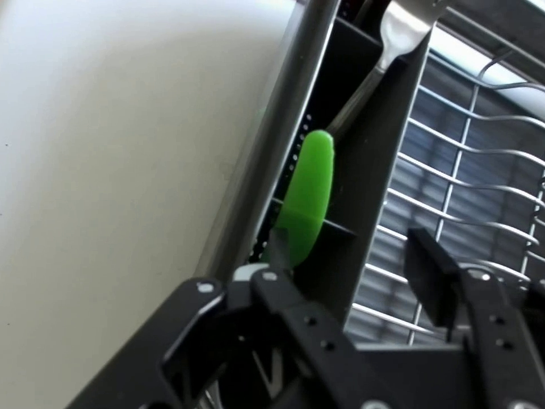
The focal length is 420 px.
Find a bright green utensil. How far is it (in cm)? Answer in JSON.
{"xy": [310, 182], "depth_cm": 17.4}
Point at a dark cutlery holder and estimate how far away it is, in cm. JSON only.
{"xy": [361, 227], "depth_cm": 19.7}
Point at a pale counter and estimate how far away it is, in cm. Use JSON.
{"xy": [106, 142], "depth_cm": 30.7}
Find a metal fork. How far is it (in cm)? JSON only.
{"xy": [403, 34], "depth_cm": 21.1}
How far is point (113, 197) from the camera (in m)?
0.30
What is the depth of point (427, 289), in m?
0.15
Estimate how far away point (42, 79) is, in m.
0.30
